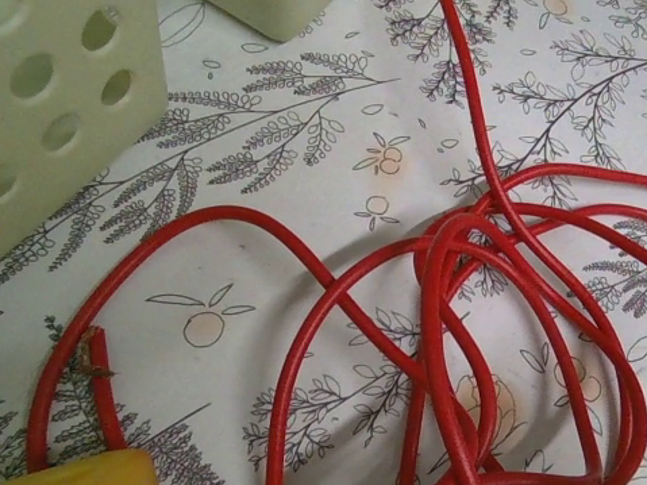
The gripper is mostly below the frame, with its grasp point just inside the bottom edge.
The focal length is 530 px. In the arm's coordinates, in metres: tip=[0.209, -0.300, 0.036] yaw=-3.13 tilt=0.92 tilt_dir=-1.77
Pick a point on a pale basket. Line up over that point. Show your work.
Pale basket: at (43, 89)
Spot straight below the gripper: (409, 471)
Error right in the picture ≈ -0.067 m
Error up in the picture ≈ 0.060 m
Picture right, in the arm's axes = (cos(yaw), sin(yaw)) = (cos(-3.13), sin(-3.13)) = (-1.000, -0.012)
Picture up, in the arm's axes = (-sin(yaw), cos(yaw)) = (0.012, -1.000)
Move = error right * picture right + error up * picture up = -0.067 * (-1.000, -0.012) + 0.060 * (0.012, -1.000) = (0.068, -0.059) m
New position = tip + move = (0.209, -0.300) + (0.068, -0.059) = (0.277, -0.359) m
Distance to move = sqrt(0.068^2 + (-0.059)^2) = 0.090 m
Already lined up (within 0.02 m)? 0.090 >= 0.02, so no
